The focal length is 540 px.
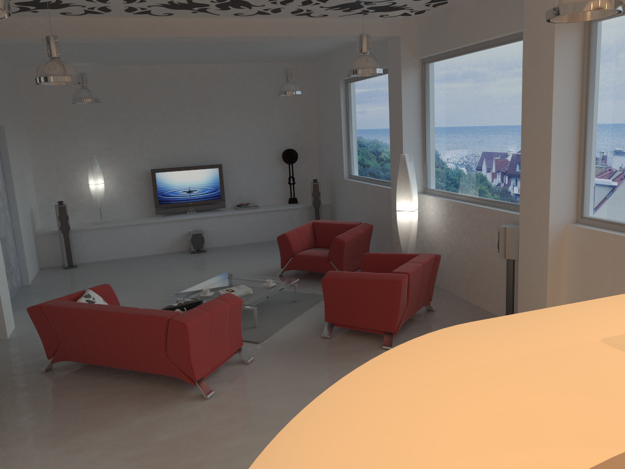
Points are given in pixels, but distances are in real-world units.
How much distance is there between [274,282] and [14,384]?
3.02m

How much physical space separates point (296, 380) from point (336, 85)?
6616 mm

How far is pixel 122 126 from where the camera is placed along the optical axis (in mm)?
10223

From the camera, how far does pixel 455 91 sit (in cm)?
662

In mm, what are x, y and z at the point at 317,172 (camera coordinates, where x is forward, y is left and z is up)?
(11557, -98, 1323)

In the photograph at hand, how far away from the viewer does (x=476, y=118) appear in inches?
247

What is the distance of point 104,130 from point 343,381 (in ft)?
33.1

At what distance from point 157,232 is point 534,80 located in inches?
289

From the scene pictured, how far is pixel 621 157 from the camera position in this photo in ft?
14.6

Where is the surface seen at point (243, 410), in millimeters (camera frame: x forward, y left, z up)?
(4337, 550, -1411)

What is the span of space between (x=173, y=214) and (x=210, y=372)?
6334mm

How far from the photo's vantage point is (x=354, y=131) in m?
9.78

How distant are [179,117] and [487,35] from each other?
654cm

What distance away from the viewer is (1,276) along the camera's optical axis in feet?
20.6

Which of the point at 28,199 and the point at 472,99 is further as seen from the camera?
the point at 28,199

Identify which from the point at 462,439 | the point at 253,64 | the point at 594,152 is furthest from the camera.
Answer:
the point at 253,64

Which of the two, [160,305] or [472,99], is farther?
[160,305]

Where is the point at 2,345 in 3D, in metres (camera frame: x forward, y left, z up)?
(6.04, 3.46, -1.24)

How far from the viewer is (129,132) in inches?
404

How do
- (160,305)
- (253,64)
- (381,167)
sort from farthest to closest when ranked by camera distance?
1. (253,64)
2. (381,167)
3. (160,305)

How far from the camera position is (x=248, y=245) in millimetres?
10571

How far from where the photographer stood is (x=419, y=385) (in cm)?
103
